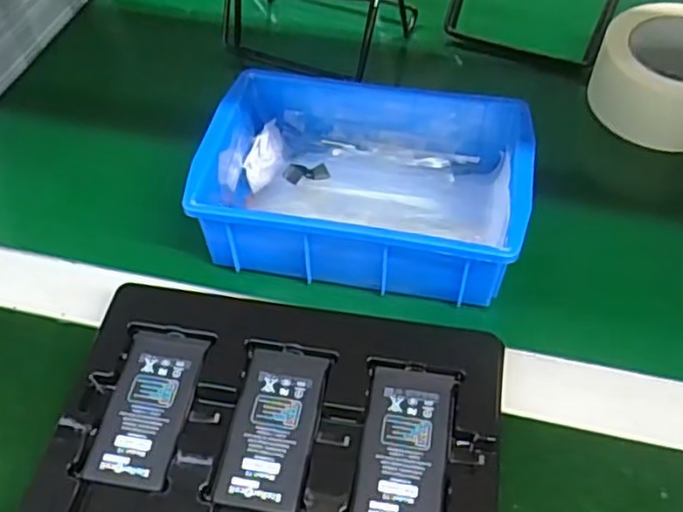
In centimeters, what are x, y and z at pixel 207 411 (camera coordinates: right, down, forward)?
(-7.2, 8.3, 36.8)

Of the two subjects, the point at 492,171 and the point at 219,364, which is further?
the point at 492,171

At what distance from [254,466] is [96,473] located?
80 mm

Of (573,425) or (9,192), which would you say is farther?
(9,192)

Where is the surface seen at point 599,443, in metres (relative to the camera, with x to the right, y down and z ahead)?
(0.141, 0.102, 0.374)

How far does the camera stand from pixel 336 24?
0.647 metres

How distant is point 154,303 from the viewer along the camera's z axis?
0.405 metres

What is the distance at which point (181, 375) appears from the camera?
1.250ft

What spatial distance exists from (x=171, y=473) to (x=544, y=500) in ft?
0.629

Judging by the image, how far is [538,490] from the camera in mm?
360

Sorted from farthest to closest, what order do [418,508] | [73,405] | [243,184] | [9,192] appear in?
[9,192] > [243,184] > [73,405] > [418,508]

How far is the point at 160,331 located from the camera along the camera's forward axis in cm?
39.7

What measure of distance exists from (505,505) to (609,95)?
31.8 centimetres

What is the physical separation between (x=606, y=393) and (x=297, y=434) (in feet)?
0.580

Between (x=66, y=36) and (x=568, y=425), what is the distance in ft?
1.754

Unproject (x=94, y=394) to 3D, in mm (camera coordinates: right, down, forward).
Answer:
(-135, 76, 375)

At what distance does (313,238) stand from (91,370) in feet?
0.475

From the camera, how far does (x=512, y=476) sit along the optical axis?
1.192ft

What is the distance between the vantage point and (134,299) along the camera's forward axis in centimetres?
40.6

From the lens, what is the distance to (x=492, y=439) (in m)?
0.353

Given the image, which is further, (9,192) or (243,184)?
(9,192)

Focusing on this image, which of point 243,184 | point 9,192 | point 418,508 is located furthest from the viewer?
point 9,192

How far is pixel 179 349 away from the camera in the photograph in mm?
391
